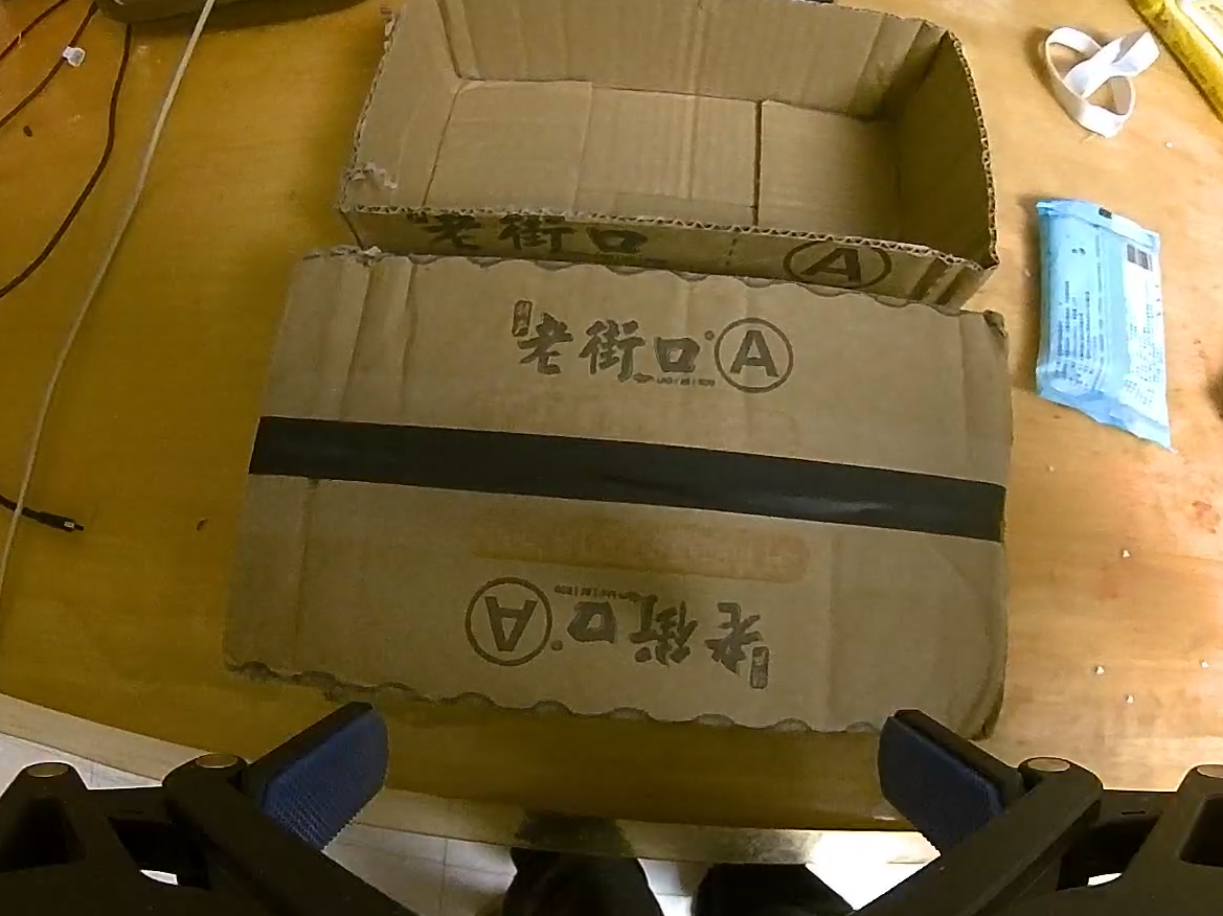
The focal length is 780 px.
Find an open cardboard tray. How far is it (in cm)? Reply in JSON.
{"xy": [667, 134], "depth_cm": 32.5}
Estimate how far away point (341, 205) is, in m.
0.239
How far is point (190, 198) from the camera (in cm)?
32.1
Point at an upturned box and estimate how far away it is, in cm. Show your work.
Pixel: (637, 499)
Edges: (609, 720), (649, 270)
Apparent size = √((649 − 609)² + (720 − 270)²) = 452 px
Real size ≈ 13.0 cm
Distance = focal length × real size ÷ apparent size = 780 × 13.0 ÷ 452 = 22.4 cm
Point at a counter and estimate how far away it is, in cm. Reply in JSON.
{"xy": [146, 414], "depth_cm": 30.2}
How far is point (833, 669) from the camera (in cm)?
20.7
